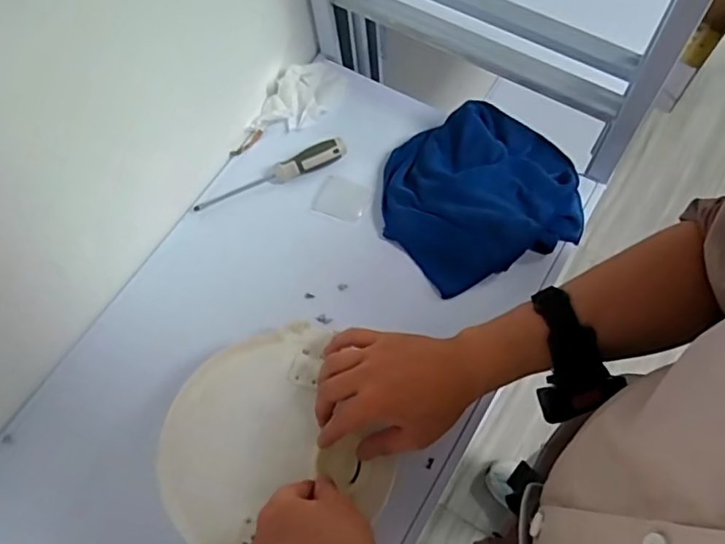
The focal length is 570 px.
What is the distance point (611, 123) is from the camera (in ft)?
1.93

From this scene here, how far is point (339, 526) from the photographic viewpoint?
0.41 metres

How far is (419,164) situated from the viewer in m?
0.65

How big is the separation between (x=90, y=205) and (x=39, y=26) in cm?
22.3

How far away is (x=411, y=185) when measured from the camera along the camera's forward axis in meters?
0.65

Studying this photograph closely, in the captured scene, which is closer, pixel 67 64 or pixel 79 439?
pixel 79 439

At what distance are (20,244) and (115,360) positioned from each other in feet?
0.81

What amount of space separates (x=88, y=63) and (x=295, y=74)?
250 mm

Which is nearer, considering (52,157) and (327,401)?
(327,401)

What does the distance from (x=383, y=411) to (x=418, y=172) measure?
295 mm

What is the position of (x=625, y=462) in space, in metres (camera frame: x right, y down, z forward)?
(0.144, 0.105, 0.307)

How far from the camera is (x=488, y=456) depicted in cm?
142.8

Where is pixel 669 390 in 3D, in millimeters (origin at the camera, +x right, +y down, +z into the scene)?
(170, 66, 309)

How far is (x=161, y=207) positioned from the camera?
83.1 centimetres

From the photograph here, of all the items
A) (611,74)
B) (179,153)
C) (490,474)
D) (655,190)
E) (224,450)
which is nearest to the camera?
(224,450)

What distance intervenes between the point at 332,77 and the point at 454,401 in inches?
18.25

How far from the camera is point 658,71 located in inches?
20.86

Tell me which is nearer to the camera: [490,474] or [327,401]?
[327,401]

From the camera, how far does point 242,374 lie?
0.56m

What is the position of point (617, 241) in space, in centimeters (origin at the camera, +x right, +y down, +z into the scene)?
(75.1, -8.9, 164.7)

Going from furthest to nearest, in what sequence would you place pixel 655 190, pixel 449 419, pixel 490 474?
pixel 655 190 → pixel 490 474 → pixel 449 419

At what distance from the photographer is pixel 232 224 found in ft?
2.22

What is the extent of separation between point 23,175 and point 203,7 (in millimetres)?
315
